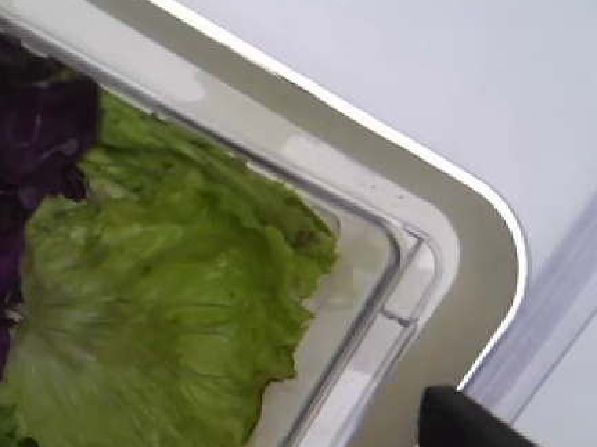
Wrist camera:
the lettuce located at [158, 342] lateral side - left
axial distance tip to the lettuce located at [158, 342] - 6.2 centimetres
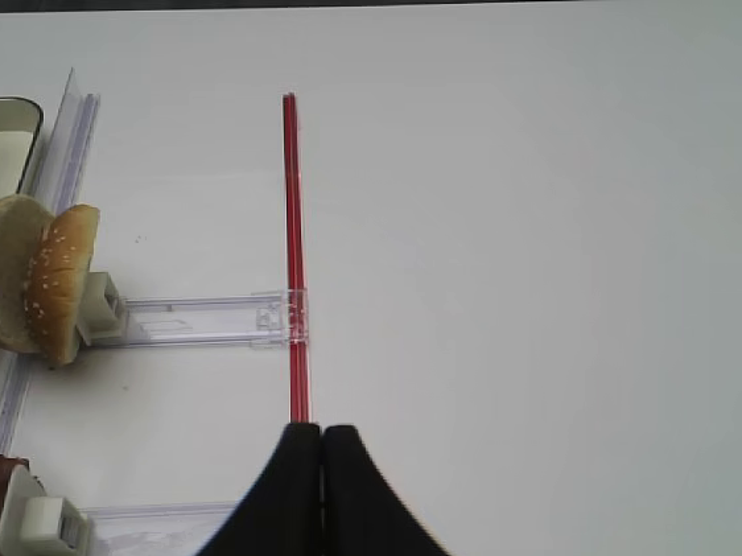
the red strip located at [295, 239] lateral side - left
axial distance tip to the red strip located at [295, 239] - 33.4 centimetres
